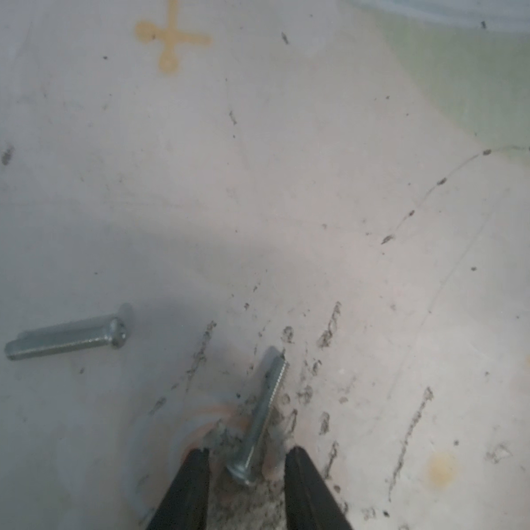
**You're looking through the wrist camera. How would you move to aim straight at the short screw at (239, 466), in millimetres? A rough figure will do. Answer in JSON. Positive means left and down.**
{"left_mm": 2, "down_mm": 7}

